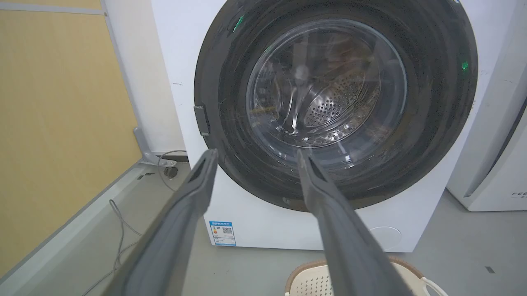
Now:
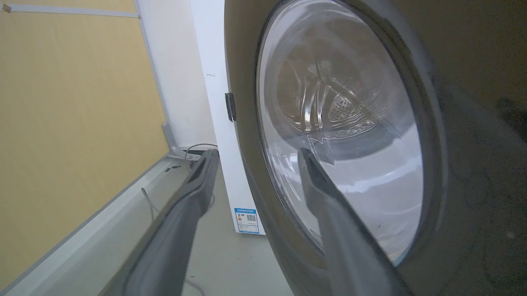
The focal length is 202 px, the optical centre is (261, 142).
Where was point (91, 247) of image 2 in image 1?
[54, 266]
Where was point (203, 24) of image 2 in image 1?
[167, 28]
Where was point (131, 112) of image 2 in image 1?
[97, 117]
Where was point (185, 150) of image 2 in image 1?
[159, 156]
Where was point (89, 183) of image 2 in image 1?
[49, 197]
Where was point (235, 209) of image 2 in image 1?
[210, 223]
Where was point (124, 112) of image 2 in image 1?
[89, 118]
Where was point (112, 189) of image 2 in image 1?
[77, 202]
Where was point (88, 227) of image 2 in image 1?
[50, 244]
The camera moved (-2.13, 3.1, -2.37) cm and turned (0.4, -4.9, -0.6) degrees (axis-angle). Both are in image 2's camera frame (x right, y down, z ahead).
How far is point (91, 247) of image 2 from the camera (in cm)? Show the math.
In image 1: (54, 266)
Lens distortion: too large to triangulate
Depth by eye ≈ 70.8 cm
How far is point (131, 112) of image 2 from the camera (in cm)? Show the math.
In image 1: (97, 117)
Lens distortion: small
Corrected for the turn = (97, 117) rotated by (-0.4, 4.9, 0.6) degrees = (124, 118)
Shift in x = 124 - 131 = -7 px, too small to triangulate
Depth by eye ≈ 89.2 cm
